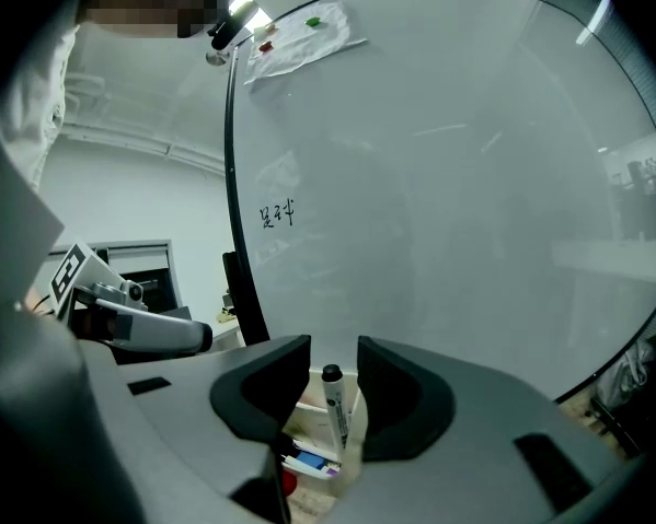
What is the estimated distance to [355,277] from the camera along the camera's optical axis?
0.15m

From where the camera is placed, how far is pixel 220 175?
224.6 cm

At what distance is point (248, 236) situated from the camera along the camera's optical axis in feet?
0.66

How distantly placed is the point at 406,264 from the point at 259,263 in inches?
6.53

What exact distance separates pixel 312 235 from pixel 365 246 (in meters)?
0.05

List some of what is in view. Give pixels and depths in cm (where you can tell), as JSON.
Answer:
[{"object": "glass whiteboard", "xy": [455, 209]}, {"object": "marker tray", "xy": [303, 419]}, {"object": "short scribble", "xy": [278, 213], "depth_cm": 17.9}, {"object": "black cap", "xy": [332, 373]}]

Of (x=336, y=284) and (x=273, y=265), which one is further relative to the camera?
(x=273, y=265)

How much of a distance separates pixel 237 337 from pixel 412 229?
72.99 inches

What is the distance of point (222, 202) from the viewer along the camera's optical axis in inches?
89.10

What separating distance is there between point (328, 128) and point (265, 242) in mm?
146

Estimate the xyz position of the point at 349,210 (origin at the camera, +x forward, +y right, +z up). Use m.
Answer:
(0.150, 0.020, 0.048)

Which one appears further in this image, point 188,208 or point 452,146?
point 188,208

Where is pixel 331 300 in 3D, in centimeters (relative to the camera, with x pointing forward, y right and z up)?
(16.7, 0.3, -3.9)

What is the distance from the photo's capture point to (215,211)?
2.14 metres

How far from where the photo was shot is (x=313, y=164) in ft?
0.52

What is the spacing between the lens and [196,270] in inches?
70.32

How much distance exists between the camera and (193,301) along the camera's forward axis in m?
1.66
